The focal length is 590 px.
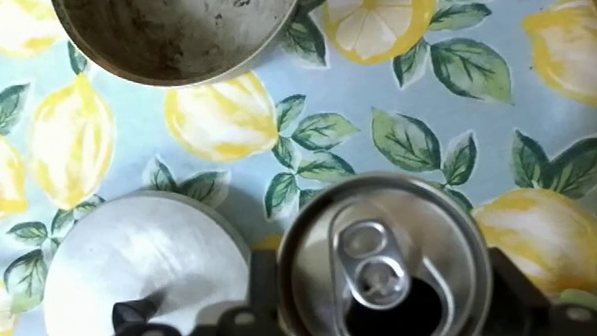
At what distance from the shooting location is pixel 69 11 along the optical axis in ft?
1.20

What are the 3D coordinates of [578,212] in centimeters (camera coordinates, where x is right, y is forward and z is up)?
(16.9, 36.4, -2.7)

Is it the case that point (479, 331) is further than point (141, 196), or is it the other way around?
point (141, 196)

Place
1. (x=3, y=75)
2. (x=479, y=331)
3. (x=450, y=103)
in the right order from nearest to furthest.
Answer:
(x=479, y=331) < (x=450, y=103) < (x=3, y=75)

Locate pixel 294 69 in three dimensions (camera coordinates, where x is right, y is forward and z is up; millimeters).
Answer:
(-3, 393, 64)

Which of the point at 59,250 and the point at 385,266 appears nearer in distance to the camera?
the point at 385,266

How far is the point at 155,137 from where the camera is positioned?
1.324 feet

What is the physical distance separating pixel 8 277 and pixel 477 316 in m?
0.37

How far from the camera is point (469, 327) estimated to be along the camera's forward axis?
0.469ft

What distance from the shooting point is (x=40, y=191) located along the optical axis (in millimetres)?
414

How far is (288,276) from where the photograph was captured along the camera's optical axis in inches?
5.88

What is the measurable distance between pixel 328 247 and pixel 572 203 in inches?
10.59

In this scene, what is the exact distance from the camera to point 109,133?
16.08 inches

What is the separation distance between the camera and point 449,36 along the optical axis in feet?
1.25

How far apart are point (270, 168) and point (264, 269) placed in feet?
0.81

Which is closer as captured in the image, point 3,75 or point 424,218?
point 424,218

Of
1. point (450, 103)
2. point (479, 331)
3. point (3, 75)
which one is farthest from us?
point (3, 75)

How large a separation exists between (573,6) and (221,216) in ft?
0.83

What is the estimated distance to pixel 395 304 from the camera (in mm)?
143

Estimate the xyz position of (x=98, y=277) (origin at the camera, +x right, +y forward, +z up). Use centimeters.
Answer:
(-13.3, 38.0, -7.3)

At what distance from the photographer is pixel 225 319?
0.12m

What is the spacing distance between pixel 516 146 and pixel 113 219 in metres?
0.26

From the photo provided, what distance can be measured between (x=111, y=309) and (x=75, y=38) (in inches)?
6.81
